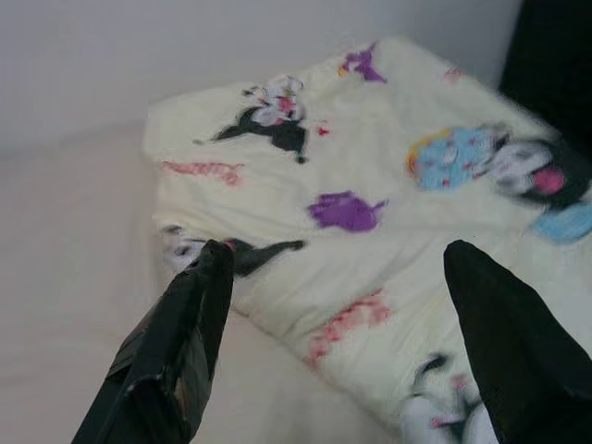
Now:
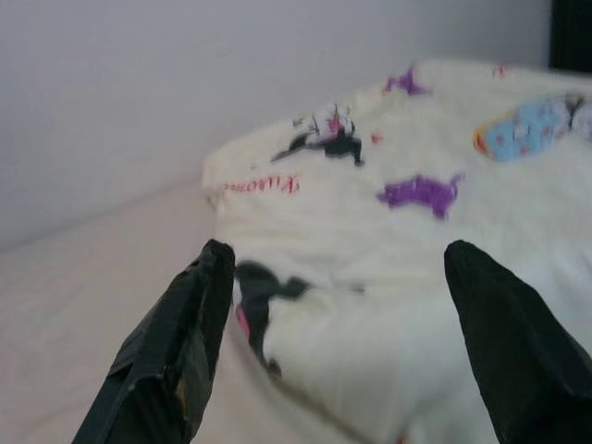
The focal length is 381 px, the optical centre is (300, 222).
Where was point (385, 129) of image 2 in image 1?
[332, 120]
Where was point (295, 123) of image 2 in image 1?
[245, 92]
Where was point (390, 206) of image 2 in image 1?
[319, 223]
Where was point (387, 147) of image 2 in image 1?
[330, 145]
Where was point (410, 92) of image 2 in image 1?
[366, 77]
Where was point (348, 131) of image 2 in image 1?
[296, 118]
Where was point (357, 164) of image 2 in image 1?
[299, 161]
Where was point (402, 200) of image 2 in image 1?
[330, 219]
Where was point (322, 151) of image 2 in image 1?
[268, 136]
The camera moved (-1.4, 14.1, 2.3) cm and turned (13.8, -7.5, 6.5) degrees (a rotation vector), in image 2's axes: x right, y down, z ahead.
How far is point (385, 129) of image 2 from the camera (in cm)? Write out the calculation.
In image 1: (332, 120)
Lens distortion: small
Corrected for the turn = (332, 120) rotated by (-13.8, 7.5, -6.5) degrees = (375, 207)
Disparity in y = 207 - 129 = 78 px
Pixels from centre = 207 - 222 = -15 px
Depth = (focal length × move down - pixels from centre × move ahead) / disparity = (381 × 14.1 - (-15) × 2.3) / 78 = (5372.1 - (-34.5)) / 78 = 5406.6 / 78 = 69.3 cm
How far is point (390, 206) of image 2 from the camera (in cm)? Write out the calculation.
In image 1: (319, 223)
Lens distortion: small
Corrected for the turn = (319, 223) rotated by (-13.8, 7.5, -6.5) degrees = (376, 312)
Disparity in y = 312 - 206 = 106 px
Pixels from centre = 312 - 222 = 90 px
Depth = (focal length × move down - pixels from centre × move ahead) / disparity = (381 × 14.1 - 90 × 2.3) / 106 = (5372.1 - 207) / 106 = 5165.1 / 106 = 48.7 cm
